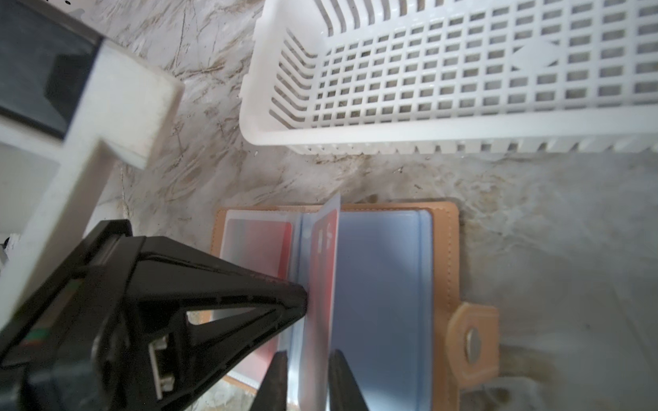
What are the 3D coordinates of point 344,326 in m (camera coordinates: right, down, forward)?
(0.007, 0.056, 0.131)

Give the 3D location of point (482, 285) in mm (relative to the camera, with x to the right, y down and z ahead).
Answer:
(65, 32, 119)

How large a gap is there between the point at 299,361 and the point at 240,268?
5.4 centimetres

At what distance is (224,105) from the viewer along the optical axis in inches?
8.87

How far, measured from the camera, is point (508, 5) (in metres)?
0.139

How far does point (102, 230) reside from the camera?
0.396ft

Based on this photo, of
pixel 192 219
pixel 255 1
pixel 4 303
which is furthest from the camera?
pixel 255 1

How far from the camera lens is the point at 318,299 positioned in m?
0.113

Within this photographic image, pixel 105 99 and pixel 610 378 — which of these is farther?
pixel 610 378

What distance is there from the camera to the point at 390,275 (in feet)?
0.420

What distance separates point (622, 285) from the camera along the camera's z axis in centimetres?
10.2

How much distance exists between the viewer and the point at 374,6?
0.167 metres

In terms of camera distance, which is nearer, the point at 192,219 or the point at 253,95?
the point at 253,95

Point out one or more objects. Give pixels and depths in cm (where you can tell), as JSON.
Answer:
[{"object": "red VIP credit card", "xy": [324, 265]}, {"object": "tan card holder", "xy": [443, 274], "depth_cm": 12.2}, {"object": "white slotted basket", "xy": [469, 138], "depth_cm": 9.5}]

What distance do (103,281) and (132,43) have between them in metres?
0.390

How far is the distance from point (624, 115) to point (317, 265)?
10.8cm

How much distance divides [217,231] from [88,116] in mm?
126

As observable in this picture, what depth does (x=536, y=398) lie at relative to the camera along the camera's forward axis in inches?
4.10
